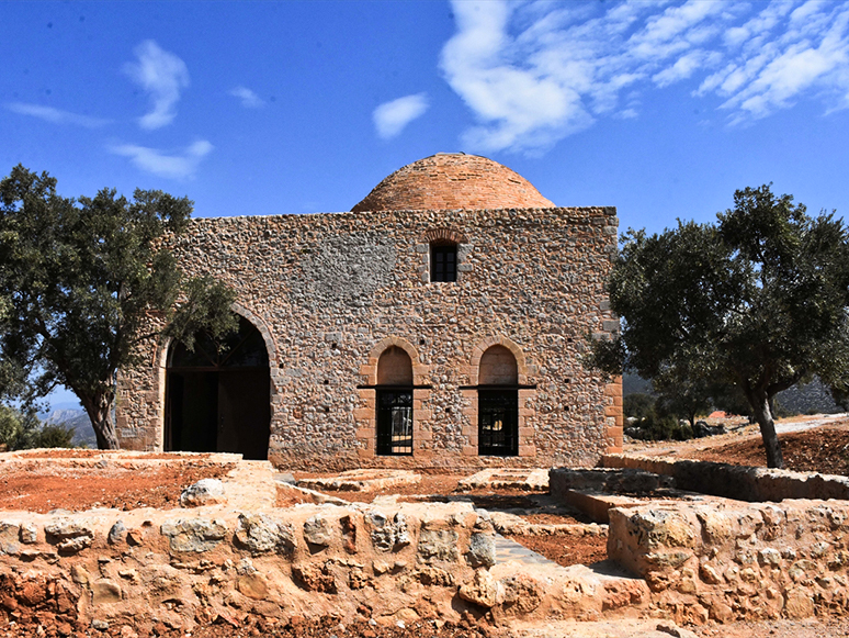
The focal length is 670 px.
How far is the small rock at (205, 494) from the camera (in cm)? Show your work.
Endpoints: (180, 496), (224, 491)
Real size ≈ 35.7 cm
Size in the image = √((224 - 180)² + (496 - 491)²) = 44 px
Distance = focal length × real size / size in the image = 670 × 35.7 / 44 = 543.6 cm
